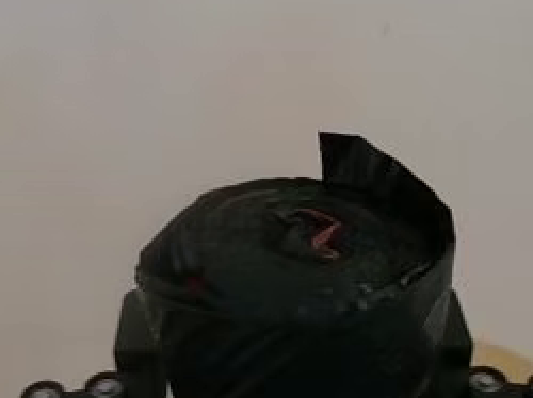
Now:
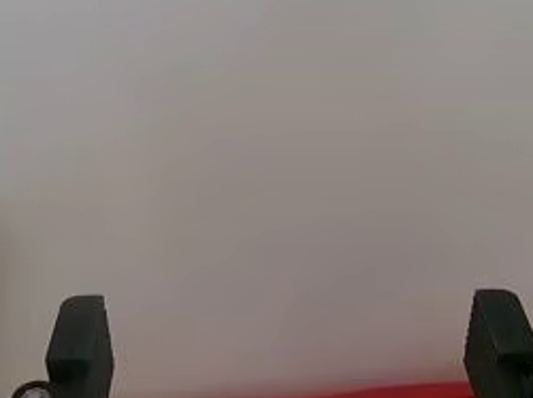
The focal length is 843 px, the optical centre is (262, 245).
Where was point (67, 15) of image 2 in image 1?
out of view
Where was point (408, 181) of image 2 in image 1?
out of view
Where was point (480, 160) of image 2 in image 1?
out of view
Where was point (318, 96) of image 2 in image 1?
out of view
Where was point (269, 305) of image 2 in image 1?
out of view
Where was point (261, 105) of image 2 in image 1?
out of view
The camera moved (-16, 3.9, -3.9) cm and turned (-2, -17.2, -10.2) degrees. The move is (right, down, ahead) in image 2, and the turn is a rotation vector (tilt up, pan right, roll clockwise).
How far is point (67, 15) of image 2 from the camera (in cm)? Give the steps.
Match in image 1: out of view, so can't triangulate
Estimated depth ~ 27.5 cm
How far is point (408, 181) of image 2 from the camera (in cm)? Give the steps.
Match in image 1: out of view, so can't triangulate
Estimated depth ~ 35.9 cm
